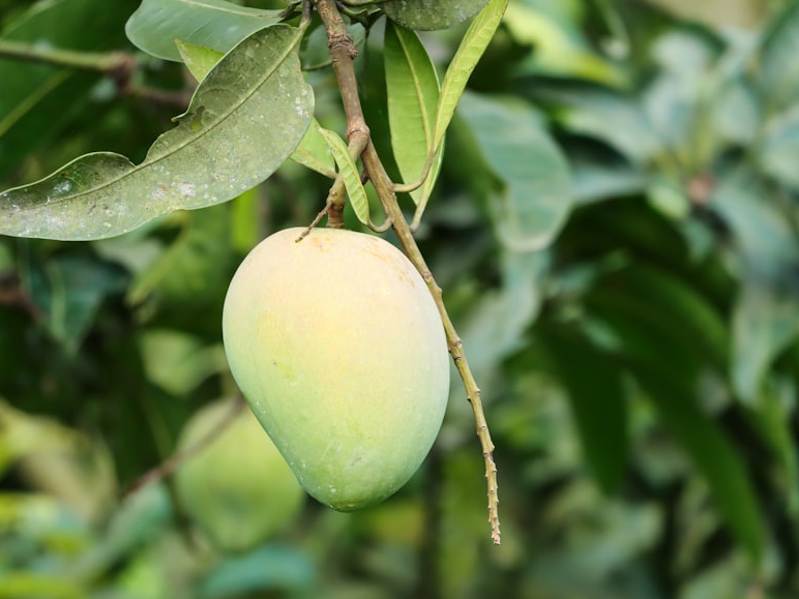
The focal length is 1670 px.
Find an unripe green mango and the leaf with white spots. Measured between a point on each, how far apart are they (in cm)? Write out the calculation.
Unripe green mango: at (338, 360), depth ≈ 58.5 cm
Leaf with white spots: at (180, 155), depth ≈ 58.8 cm
Gap in the image plane ≈ 9.1 cm
Depth gap = 58.8 - 58.5 = 0.3 cm
Distance = √(gap in the image plane² + depth gap²) = √(9.1² + 0.3²) = 9.1 cm
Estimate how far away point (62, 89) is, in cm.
94.6
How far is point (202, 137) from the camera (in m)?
0.589
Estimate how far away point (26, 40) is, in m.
0.899
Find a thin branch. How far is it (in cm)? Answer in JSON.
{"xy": [187, 451], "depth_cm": 95.9}
